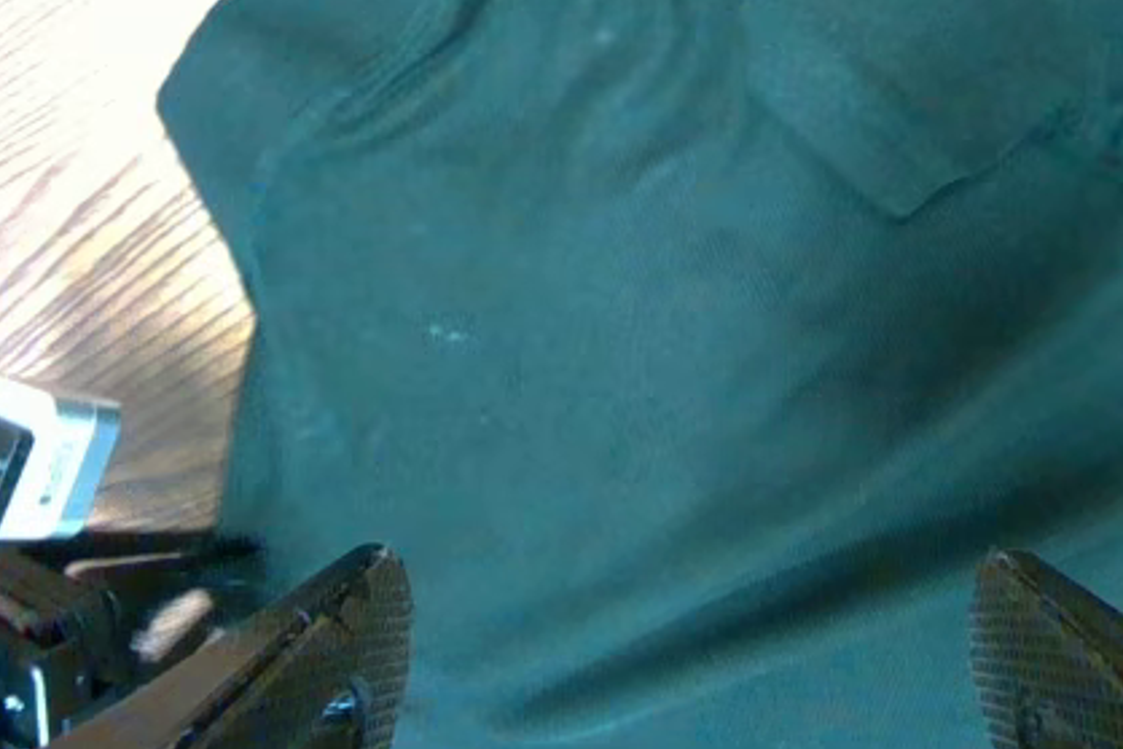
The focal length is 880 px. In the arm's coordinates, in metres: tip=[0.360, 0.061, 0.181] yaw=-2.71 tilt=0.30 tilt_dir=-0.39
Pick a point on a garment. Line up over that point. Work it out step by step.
Garment: pixel (831, 251)
Going straight down, the gripper lands at: (816, 266)
Error right in the image ≈ 0.005 m
Error up in the image ≈ 0.006 m
Image right, in the arm's axes = (cos(yaw), sin(yaw)) = (cos(-2.71), sin(-2.71)) = (-0.908, -0.418)
Image up, in the arm's axes = (-sin(yaw), cos(yaw)) = (0.418, -0.908)
Move = error right × image right + error up × image up = 0.005 × (-0.908, -0.418) + 0.006 × (0.418, -0.908) = (-0.002, -0.008) m
Target = tip + move = (0.360, 0.061) + (-0.002, -0.008) = (0.358, 0.053) m
Length of the move = √((-0.002)² + (-0.008)²) = 0.008 m
Lined up already (within 0.02 m)? 0.008 < 0.02, so yes
